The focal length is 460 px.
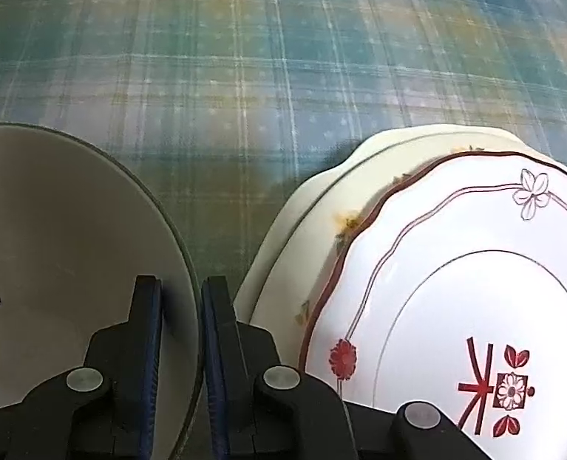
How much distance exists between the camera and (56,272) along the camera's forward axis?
145mm

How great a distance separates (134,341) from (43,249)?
2.97 inches

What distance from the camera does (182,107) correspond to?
0.689 ft

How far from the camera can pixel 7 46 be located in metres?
0.205

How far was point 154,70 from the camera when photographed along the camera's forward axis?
21.5 cm

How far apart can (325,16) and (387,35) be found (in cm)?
3.9

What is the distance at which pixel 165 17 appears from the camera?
0.750 feet

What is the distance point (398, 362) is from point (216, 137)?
12.7 centimetres

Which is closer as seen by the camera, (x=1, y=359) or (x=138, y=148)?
(x=1, y=359)

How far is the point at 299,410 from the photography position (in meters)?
0.076

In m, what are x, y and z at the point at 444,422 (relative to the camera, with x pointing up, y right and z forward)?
(-0.035, 0.031, 0.075)

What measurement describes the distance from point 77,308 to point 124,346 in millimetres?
71

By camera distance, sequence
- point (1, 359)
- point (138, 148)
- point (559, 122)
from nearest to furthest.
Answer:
point (1, 359) → point (138, 148) → point (559, 122)

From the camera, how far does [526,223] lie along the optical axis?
17.5cm

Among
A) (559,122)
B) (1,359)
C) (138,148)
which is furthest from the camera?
(559,122)

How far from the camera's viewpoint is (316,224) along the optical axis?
0.513 feet

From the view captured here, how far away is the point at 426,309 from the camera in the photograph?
0.550 feet

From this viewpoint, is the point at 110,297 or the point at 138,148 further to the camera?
the point at 138,148

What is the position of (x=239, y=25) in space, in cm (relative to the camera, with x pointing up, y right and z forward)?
(11.3, -2.1, 23.5)

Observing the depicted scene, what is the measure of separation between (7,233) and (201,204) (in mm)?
84

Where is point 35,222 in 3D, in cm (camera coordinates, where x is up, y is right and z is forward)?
(0.1, -8.2, 13.6)

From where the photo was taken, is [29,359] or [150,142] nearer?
[29,359]
